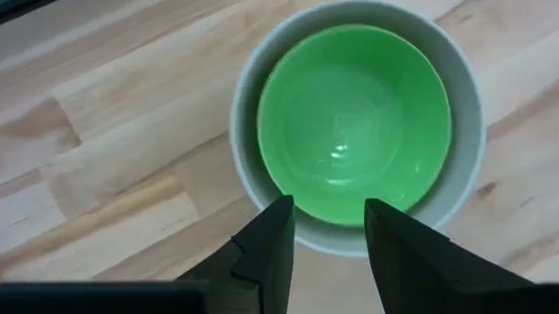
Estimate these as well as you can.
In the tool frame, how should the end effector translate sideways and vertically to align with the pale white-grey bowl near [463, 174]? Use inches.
3.6 inches to the right and 1.1 inches down
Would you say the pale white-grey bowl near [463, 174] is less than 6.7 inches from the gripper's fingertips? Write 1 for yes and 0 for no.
1
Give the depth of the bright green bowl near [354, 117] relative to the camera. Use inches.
10.0 inches
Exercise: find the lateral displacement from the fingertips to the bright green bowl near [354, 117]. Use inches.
1.2 inches to the right
